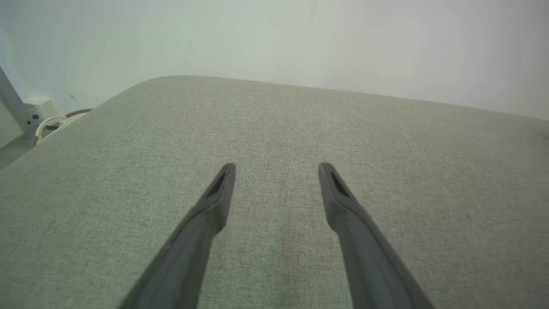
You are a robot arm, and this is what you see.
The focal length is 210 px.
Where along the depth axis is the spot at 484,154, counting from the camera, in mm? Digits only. 248
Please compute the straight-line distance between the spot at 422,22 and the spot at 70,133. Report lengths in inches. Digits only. 27.9
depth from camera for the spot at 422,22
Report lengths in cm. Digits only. 47.7
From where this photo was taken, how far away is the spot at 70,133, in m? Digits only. 0.255
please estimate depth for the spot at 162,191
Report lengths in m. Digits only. 0.185
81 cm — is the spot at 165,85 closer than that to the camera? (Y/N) Y
